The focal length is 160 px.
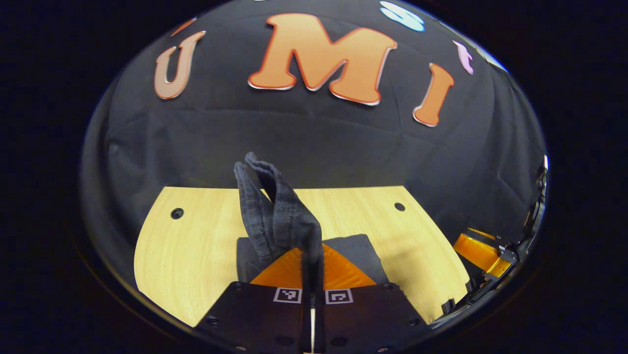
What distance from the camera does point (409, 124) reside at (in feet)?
1.41

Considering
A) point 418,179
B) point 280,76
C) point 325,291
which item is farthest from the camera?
point 418,179

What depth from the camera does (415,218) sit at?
508 millimetres

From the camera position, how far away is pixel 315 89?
32.7 cm

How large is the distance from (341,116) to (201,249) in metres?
0.54

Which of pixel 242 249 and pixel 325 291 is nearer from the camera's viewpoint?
pixel 325 291

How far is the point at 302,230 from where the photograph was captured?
133 millimetres

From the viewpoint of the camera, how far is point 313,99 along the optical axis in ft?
1.14

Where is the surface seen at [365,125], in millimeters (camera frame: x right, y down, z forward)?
(148, -184, 419)

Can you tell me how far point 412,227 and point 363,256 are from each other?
25.1 cm

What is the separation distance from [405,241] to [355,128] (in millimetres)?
433

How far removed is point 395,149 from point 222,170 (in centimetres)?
59.6

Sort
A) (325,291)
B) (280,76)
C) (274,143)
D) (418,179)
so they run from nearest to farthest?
(325,291)
(280,76)
(274,143)
(418,179)

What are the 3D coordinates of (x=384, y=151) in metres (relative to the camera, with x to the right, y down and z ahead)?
(0.241, -0.115, 0.498)

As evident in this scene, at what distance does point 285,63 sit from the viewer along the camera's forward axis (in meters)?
0.27

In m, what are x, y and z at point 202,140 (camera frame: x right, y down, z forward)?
(-0.330, -0.135, 0.362)

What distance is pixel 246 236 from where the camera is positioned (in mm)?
359

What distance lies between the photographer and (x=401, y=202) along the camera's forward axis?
0.58 meters

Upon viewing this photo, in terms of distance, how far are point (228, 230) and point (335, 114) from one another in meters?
0.46

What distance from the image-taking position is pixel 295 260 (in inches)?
4.30

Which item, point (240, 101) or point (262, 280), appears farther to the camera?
point (240, 101)

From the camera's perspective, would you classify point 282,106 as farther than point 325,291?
Yes

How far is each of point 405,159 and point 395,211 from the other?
0.762 feet
